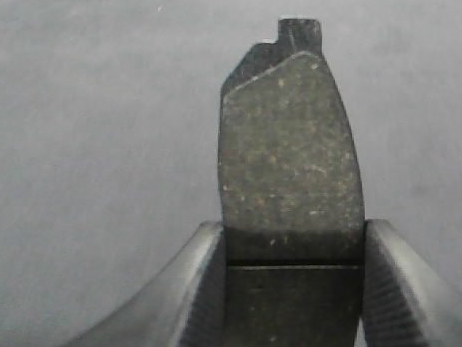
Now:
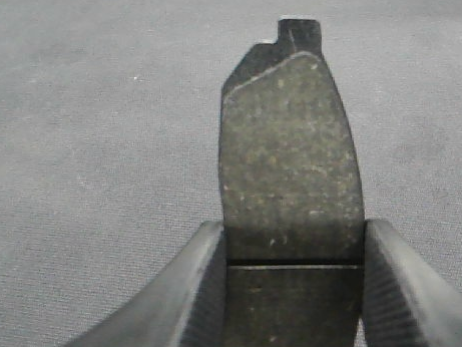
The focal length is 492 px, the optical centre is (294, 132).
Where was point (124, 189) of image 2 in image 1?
[160, 80]
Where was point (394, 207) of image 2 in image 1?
[371, 83]
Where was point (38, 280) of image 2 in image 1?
[101, 137]
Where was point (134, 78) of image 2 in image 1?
[158, 9]
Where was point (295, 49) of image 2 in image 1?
moved
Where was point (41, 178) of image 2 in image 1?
[92, 76]
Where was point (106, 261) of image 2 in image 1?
[152, 124]
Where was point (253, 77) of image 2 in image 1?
moved
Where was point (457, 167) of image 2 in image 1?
[420, 57]
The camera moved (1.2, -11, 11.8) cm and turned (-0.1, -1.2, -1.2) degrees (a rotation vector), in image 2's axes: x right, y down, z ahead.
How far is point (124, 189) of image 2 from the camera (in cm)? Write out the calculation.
In image 1: (160, 80)
Lens distortion: small
Without the rotation = (160, 80) rotated by (0.1, 1.2, 1.2) degrees = (172, 77)
Disparity in y = 77 - 189 = -112 px
Pixels from centre = 77 - 132 = -55 px
Depth = (focal length × move down - pixels from centre × move ahead) / disparity = (492 × (-11) - (-55) × 11.8) / (-112) = (-5412 - (-649)) / (-112) = -4763 / (-112) = 42.5 cm
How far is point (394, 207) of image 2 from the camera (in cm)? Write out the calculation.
In image 1: (371, 83)
Lens distortion: small
Without the rotation = (371, 83) rotated by (0.1, 1.2, 1.2) degrees = (383, 84)
Disparity in y = 84 - 207 = -123 px
Pixels from centre = 84 - 132 = -48 px
Depth = (focal length × move down - pixels from centre × move ahead) / disparity = (492 × (-11) - (-48) × 11.8) / (-123) = (-5412 - (-566.4)) / (-123) = -4845.6 / (-123) = 39.4 cm
